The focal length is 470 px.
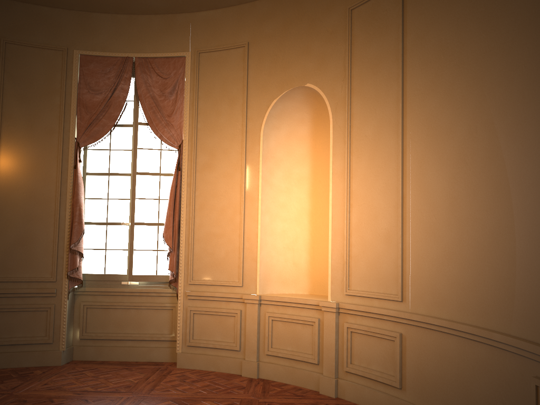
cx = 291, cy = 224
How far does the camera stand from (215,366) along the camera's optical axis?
5283 millimetres

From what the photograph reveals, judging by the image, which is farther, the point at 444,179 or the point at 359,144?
the point at 359,144

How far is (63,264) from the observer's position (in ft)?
18.1

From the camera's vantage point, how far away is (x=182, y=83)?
568cm

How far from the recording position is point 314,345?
467 cm

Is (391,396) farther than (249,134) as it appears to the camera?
No

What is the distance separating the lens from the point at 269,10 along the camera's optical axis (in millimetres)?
5320

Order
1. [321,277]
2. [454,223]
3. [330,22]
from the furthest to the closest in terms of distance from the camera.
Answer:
[321,277], [330,22], [454,223]

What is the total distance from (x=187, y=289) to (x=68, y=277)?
4.68 feet

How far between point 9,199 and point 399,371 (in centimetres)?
466

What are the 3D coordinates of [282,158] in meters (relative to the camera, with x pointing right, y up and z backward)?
(-0.11, 0.76, -5.42)

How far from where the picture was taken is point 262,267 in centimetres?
520

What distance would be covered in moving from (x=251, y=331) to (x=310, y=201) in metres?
1.61

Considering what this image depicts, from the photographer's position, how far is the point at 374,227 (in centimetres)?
421

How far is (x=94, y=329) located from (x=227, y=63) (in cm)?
361

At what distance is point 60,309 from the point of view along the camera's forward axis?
5486mm

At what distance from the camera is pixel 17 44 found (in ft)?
18.0

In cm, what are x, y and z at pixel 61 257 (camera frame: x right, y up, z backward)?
(-272, -39, -552)

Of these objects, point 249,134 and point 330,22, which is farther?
point 249,134

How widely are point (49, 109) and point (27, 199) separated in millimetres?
1104

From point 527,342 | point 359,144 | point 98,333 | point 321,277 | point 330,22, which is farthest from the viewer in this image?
point 98,333

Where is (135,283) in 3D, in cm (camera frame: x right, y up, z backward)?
(-192, -74, -575)

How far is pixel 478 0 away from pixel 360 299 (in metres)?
2.56
